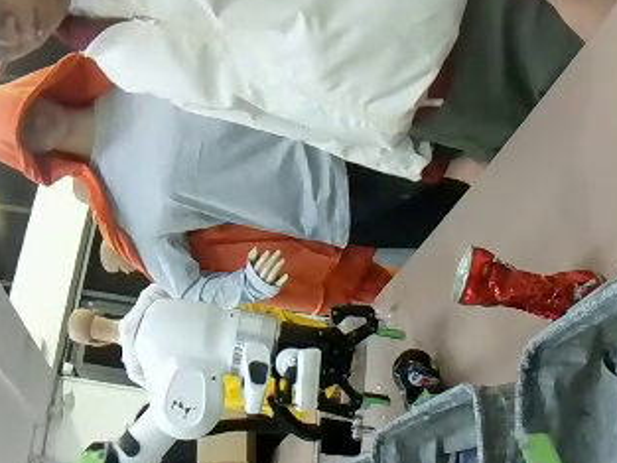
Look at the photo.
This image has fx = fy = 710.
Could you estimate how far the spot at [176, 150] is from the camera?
The depth is 1324 mm.

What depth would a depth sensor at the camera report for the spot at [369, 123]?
879 mm from the camera.

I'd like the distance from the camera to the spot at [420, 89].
About 846 mm from the camera.

